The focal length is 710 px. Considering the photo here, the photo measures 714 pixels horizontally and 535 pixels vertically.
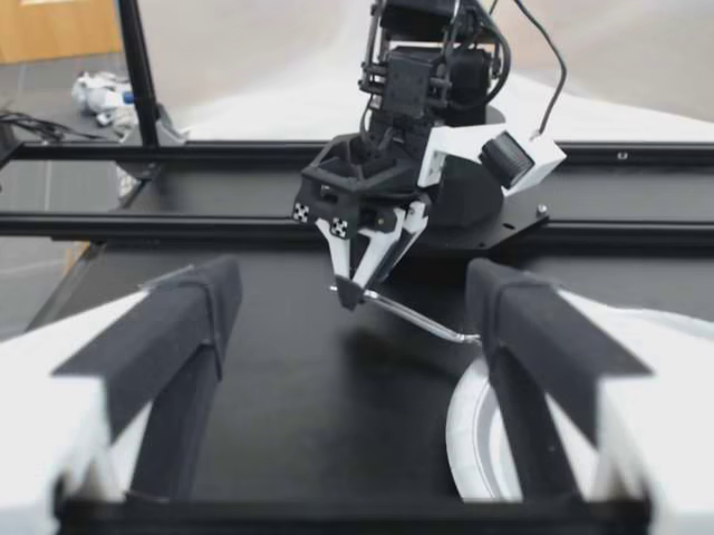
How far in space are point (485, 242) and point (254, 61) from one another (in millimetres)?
405

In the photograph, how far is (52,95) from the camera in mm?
2998

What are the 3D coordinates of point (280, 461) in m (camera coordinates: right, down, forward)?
(-0.045, 0.113, 0.437)

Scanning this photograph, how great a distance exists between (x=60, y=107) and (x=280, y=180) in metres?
2.430

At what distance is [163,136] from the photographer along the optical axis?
2.661 ft

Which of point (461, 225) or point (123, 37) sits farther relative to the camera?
point (123, 37)

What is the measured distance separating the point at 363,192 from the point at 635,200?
0.384 meters

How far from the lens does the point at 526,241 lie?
25.39 inches

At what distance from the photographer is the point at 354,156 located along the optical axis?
485 millimetres

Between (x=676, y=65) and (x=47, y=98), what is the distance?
273.5 centimetres

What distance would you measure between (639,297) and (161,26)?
0.566 metres

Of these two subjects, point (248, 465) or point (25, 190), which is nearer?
point (248, 465)

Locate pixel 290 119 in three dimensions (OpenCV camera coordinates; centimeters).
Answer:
(-7.6, -19.4, 86.9)

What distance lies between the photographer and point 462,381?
1.570ft

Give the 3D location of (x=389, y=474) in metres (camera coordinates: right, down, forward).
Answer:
(0.022, 0.118, 0.427)

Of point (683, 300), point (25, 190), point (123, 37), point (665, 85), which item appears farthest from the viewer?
point (25, 190)

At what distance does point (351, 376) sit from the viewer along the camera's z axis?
1.649 feet

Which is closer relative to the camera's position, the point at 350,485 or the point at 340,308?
the point at 350,485

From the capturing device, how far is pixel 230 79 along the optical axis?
852 millimetres

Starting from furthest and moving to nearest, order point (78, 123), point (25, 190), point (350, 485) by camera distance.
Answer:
1. point (78, 123)
2. point (25, 190)
3. point (350, 485)

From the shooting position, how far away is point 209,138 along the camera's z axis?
842mm

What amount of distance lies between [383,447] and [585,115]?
61.2cm

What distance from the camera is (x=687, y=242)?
24.96 inches
